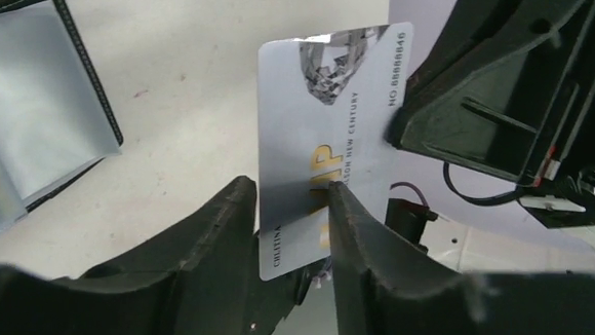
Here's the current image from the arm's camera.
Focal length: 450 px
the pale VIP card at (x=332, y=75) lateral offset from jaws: Right 1.3 centimetres
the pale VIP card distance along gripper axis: 1.5 centimetres
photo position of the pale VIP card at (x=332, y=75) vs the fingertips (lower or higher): Higher
